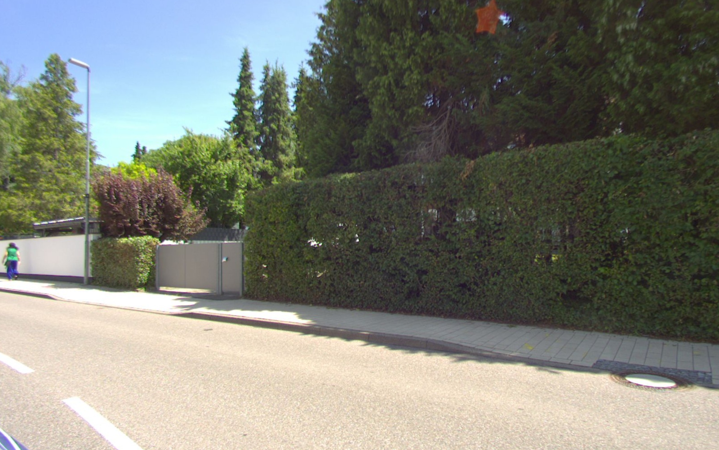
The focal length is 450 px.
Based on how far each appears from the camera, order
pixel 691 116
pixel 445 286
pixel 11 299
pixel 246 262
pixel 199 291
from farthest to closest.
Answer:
pixel 11 299, pixel 199 291, pixel 246 262, pixel 445 286, pixel 691 116

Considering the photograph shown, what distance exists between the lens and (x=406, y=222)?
8609 millimetres

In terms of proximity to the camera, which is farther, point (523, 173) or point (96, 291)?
point (96, 291)

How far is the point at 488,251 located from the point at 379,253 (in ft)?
8.39

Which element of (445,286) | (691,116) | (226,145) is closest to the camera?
(691,116)

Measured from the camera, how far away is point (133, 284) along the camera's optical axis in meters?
15.2

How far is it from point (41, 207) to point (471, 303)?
25.1 meters

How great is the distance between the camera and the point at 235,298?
1274 centimetres

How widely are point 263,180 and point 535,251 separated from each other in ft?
64.6

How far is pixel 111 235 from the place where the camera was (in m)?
16.7

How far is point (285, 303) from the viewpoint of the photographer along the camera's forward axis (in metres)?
10.6

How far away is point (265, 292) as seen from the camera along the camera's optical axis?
1104 centimetres

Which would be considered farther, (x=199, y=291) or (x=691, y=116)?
(x=199, y=291)

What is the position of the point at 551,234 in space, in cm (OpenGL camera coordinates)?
(297, -14, -681)

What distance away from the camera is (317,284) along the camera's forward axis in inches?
391

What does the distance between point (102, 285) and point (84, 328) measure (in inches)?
360

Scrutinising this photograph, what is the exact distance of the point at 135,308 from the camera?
11.4 m

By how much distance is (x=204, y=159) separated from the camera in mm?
20935

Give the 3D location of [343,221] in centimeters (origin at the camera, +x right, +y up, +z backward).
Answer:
(-34, 8, -940)

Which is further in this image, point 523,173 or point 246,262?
point 246,262

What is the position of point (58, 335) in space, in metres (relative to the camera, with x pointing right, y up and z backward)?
(-5.24, -1.87, -8.00)

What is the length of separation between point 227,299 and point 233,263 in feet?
3.36

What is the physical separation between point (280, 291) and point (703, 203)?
27.4ft
